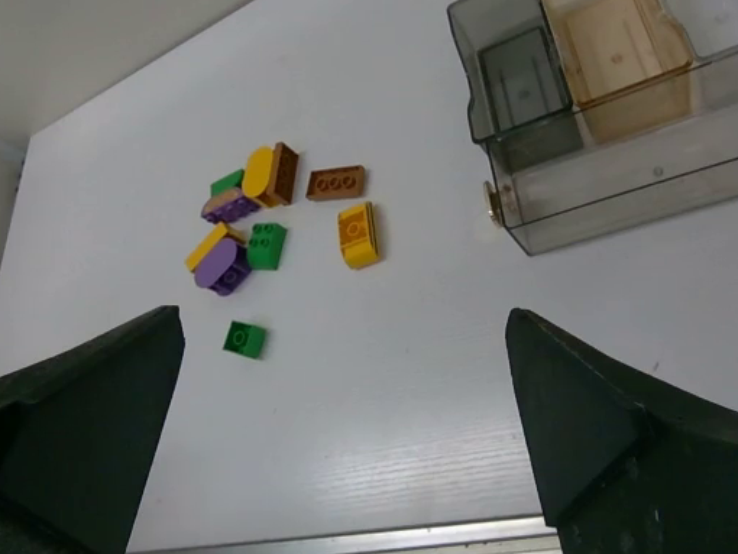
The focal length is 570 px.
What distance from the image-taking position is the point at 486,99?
20.38 inches

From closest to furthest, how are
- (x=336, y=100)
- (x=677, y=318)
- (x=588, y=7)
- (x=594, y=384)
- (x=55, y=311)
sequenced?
1. (x=594, y=384)
2. (x=677, y=318)
3. (x=588, y=7)
4. (x=336, y=100)
5. (x=55, y=311)

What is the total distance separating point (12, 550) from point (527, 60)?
544 millimetres

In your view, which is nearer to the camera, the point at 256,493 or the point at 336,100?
the point at 256,493

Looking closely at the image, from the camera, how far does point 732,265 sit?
15.34 inches

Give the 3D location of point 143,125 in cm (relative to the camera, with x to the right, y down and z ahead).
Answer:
(-33.2, -22.4, 82.1)

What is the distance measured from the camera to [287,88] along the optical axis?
2.253ft

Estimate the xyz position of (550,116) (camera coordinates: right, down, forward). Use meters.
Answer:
(0.137, -0.121, 0.423)

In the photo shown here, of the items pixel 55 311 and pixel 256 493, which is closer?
pixel 256 493

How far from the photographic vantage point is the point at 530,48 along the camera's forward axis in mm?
528

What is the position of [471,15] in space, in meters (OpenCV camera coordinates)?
(0.095, -0.244, 0.518)

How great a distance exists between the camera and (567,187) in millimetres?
465

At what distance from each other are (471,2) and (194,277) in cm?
39.1

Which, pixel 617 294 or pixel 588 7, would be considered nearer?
pixel 617 294

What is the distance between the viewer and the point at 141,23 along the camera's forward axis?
2.681ft

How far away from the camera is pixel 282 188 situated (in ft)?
2.003

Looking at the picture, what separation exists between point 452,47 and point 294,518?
0.477 m

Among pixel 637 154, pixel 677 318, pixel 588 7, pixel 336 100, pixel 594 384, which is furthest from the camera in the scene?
pixel 336 100

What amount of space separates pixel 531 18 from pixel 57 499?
1.818 ft

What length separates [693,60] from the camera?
0.381 m

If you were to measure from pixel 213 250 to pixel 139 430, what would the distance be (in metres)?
0.502

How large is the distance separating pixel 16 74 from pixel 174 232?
0.457m

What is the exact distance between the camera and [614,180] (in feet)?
1.471
